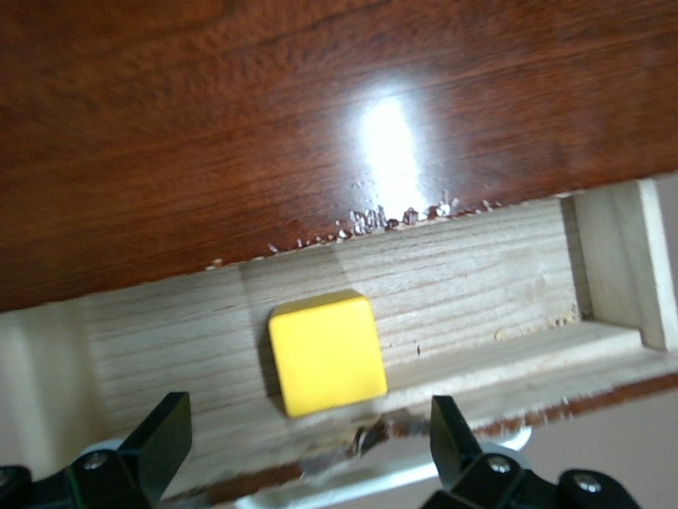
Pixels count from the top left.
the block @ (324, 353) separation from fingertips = 3 centimetres
